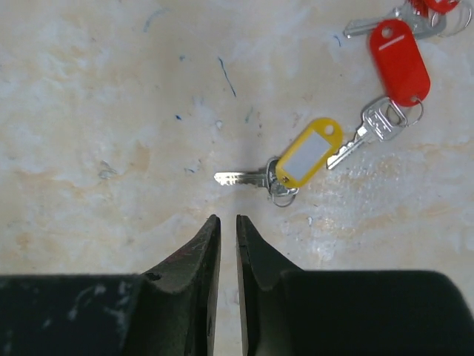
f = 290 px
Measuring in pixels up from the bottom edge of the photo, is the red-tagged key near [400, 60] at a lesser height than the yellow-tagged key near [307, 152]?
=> no
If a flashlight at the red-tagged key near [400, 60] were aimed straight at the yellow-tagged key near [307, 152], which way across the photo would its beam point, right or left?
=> left
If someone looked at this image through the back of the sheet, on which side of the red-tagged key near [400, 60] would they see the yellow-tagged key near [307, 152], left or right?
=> right
